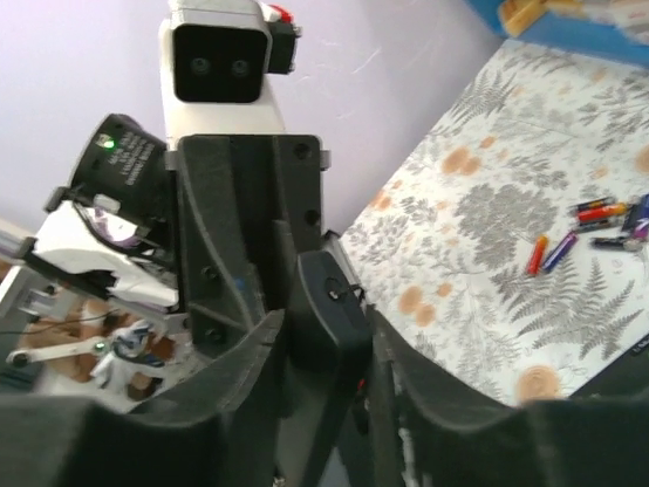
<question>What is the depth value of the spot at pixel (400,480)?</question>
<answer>Maybe 6.4 centimeters.</answer>
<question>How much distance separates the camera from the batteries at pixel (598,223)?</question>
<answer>42.1 centimeters.</answer>
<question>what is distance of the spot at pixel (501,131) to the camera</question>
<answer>Around 61.2 centimeters.</answer>
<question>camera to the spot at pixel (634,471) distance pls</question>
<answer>It's 3.1 centimeters away.</answer>
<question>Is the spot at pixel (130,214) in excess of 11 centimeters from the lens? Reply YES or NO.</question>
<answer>YES</answer>
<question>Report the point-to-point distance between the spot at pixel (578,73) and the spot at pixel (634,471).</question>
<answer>About 63.1 centimeters apart.</answer>
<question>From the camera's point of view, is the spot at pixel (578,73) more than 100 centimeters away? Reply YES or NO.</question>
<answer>NO</answer>
